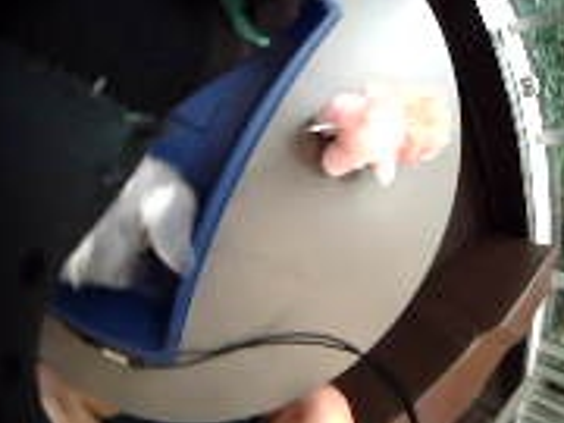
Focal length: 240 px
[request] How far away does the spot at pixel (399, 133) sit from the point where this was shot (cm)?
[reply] 23.0 cm
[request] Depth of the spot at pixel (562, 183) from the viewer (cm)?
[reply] 70.6 cm
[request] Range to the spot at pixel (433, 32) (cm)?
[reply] 31.5 cm
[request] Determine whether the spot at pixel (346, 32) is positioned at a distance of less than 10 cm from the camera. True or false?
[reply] false
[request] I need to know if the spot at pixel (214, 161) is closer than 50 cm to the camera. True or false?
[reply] true
